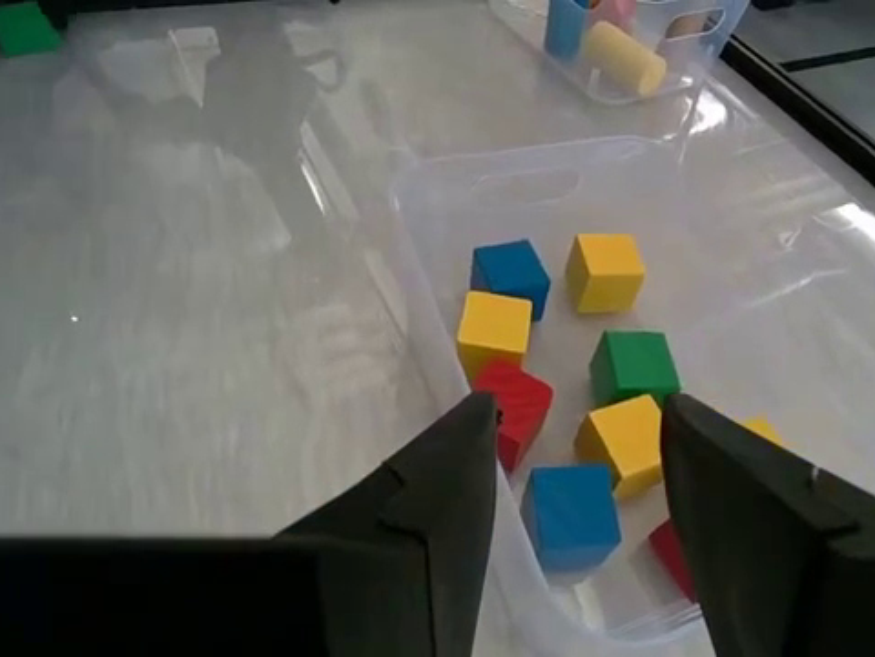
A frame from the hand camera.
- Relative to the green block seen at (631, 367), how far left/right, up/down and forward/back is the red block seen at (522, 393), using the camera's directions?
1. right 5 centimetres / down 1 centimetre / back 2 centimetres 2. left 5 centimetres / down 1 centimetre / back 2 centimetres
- 2. left 5 centimetres / down 1 centimetre / back 2 centimetres
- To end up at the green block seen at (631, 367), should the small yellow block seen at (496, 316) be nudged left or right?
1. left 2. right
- 2. right
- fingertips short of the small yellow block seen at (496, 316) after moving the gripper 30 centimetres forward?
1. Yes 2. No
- 2. No
